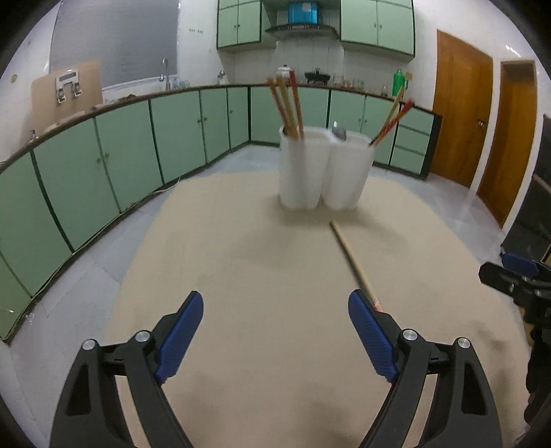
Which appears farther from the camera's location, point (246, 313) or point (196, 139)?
point (196, 139)

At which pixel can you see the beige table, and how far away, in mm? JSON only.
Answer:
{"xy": [262, 276], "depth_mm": 238}

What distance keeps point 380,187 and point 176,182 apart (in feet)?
5.204

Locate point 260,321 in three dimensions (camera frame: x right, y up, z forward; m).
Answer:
(-0.014, -0.085, 0.194)

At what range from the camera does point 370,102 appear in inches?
63.98

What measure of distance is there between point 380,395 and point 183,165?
5.999 ft

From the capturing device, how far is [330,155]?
28.2 centimetres

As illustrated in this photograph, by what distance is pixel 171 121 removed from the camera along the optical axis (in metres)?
1.281

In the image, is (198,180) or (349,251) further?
(198,180)

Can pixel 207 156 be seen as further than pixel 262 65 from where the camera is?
No

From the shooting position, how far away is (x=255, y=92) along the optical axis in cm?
203.1

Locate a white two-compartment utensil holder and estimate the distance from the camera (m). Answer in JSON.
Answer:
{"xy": [322, 167], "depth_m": 0.295}

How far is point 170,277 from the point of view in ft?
0.754

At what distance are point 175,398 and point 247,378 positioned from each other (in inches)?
2.71

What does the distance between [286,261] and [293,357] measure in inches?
4.74

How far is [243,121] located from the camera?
218.3cm

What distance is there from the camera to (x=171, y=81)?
155.8 cm

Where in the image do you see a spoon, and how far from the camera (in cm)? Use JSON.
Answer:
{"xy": [339, 132], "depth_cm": 31.6}

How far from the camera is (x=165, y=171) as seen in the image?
142.2cm

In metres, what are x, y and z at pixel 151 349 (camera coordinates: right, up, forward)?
(-0.048, -0.045, 0.063)
